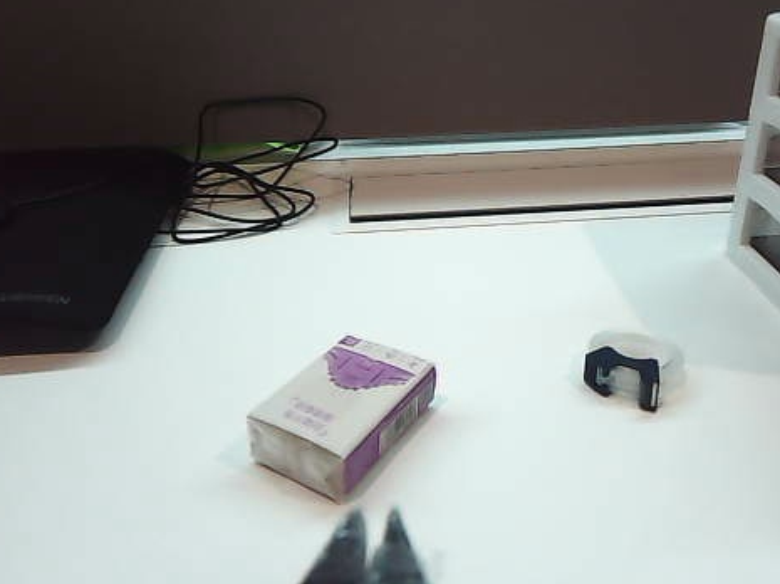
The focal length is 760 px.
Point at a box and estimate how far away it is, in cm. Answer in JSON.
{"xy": [346, 408], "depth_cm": 32.9}
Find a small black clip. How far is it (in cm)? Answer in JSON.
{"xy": [599, 361], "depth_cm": 38.0}
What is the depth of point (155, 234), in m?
0.533
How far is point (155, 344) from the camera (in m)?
0.425
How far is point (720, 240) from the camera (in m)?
0.531
